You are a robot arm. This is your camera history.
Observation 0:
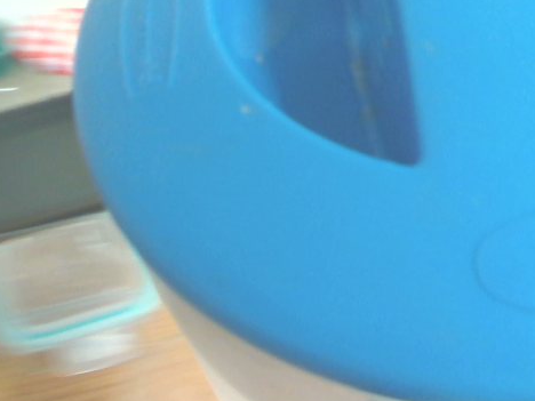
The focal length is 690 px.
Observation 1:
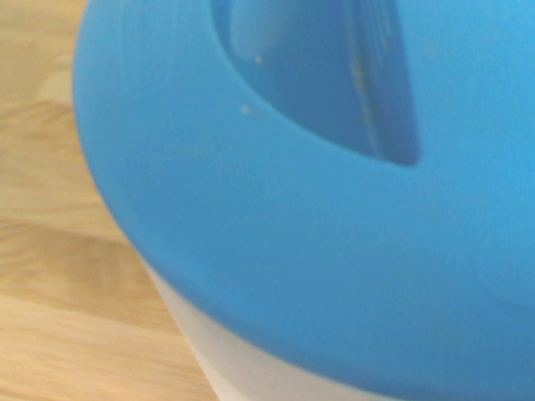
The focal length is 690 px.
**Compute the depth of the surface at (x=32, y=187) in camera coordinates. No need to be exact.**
43 centimeters

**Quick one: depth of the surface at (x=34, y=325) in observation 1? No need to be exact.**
38 centimeters

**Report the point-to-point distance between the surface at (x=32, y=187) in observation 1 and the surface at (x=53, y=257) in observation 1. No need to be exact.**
5 centimeters

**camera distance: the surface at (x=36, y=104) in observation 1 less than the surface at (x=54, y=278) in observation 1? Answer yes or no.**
no

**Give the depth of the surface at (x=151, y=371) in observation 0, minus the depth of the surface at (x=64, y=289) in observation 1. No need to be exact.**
11 centimeters

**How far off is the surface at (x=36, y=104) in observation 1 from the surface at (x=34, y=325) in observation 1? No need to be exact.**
16 centimeters

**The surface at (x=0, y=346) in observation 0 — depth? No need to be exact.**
51 centimeters

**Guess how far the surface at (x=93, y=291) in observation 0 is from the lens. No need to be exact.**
55 centimeters

